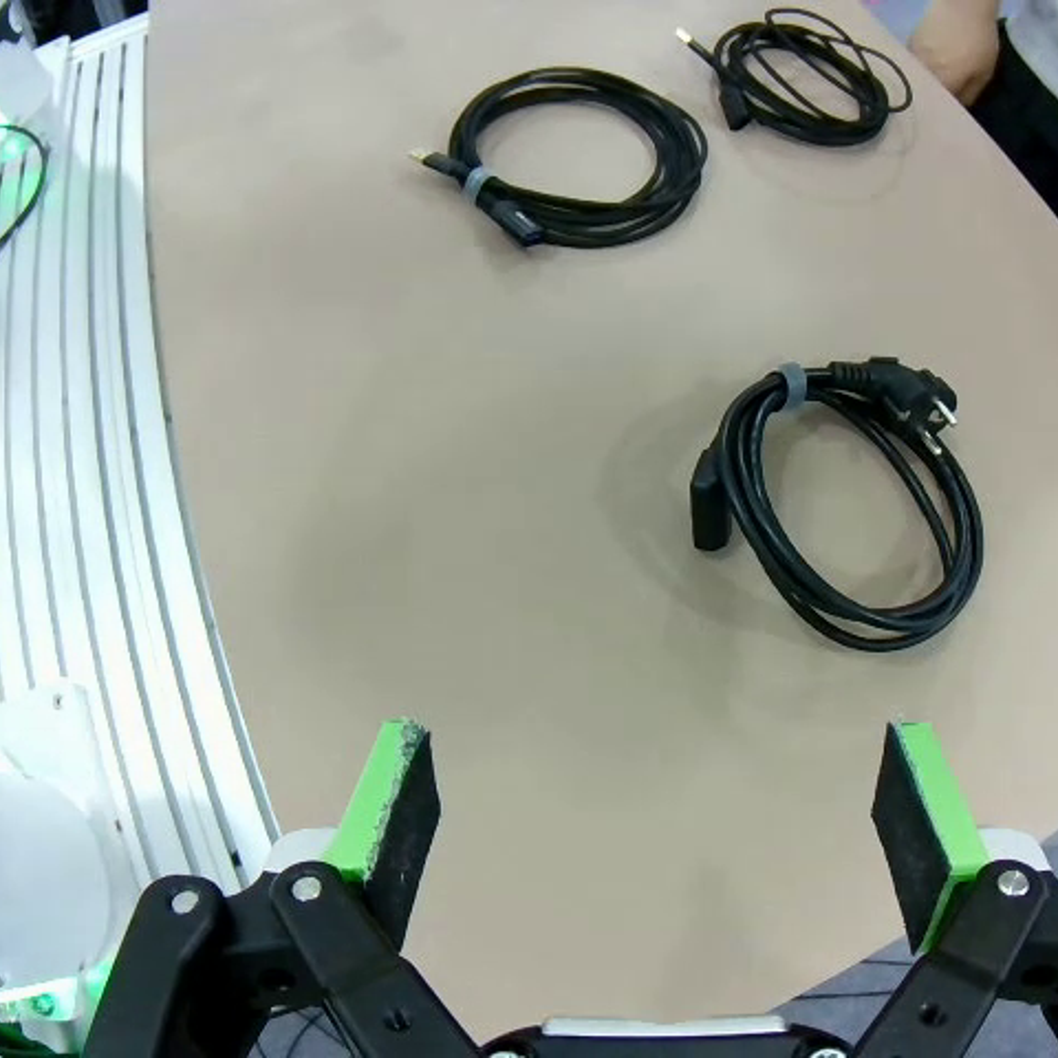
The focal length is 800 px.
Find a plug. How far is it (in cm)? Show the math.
Position in the image: (708, 508)
Edges: (710, 446), (710, 549)
Size in the image = 549 - 446 = 103 px
Actual size ~ 4.8 cm
Distance from the camera = focal length * actual size / size in the image = 800 * 4.8 / 103 = 37.3 cm
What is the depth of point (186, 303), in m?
0.390
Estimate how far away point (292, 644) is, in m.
0.334
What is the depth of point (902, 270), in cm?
45.6
